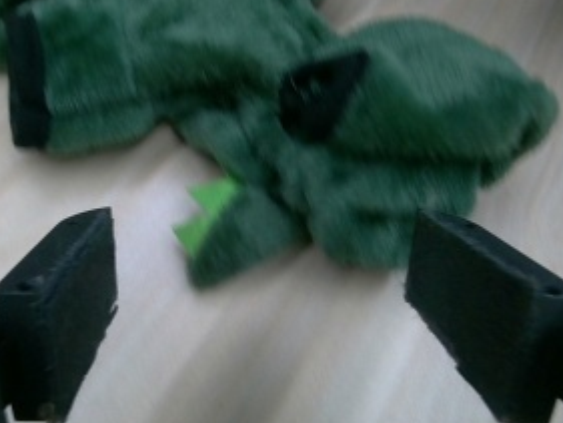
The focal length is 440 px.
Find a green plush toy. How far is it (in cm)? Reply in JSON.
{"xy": [357, 127], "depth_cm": 13.3}
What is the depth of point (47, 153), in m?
0.180
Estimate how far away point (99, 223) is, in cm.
9.0
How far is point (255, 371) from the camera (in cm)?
14.1
